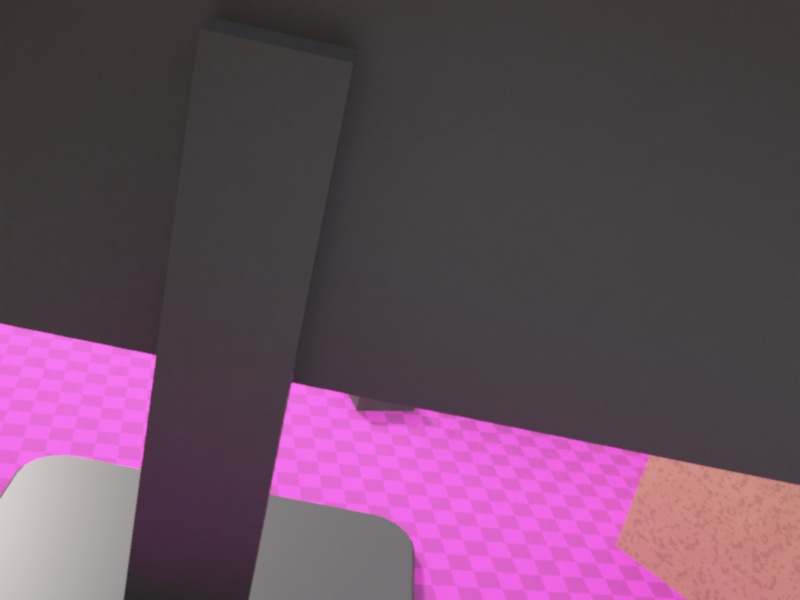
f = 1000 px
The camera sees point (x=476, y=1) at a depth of 37.0 centimeters.
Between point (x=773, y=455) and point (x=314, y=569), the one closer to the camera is point (x=773, y=455).
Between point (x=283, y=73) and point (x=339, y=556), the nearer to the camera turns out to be point (x=283, y=73).
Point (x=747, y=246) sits 40.7 centimeters from the camera.
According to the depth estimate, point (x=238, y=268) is 38.7 centimeters from the camera.
